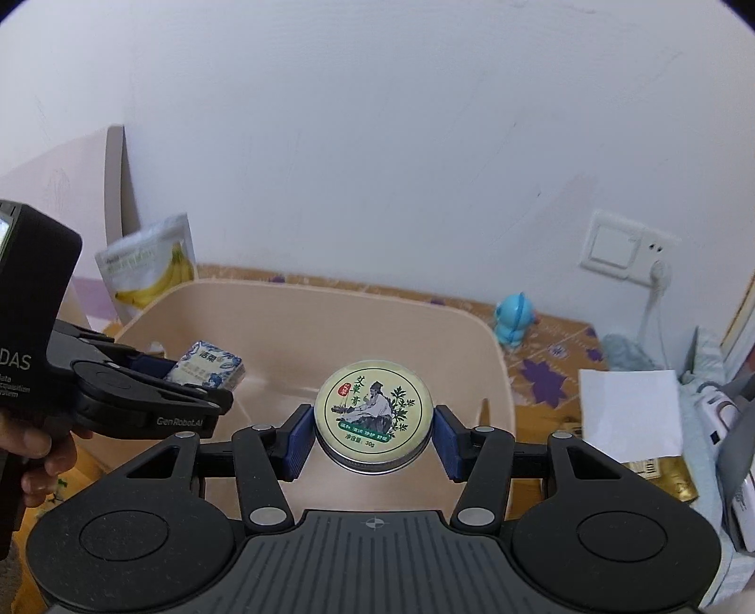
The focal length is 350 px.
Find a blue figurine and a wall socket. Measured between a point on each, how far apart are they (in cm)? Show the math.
Blue figurine: at (514, 319), depth: about 41.3 cm
Wall socket: at (622, 252), depth: about 41.8 cm
Difference across the image: about 21.8 cm
Depth difference = 41.8 - 41.3 = 0.5 cm
Total distance = sqrt(difference across the image^2 + depth difference^2) = sqrt(21.8^2 + 0.5^2) = 21.8 cm
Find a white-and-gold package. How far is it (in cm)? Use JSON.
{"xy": [633, 420], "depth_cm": 23.6}
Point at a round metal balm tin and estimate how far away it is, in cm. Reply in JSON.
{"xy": [373, 420], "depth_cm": 13.2}
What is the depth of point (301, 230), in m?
0.520
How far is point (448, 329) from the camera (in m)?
0.291
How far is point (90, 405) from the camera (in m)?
0.104
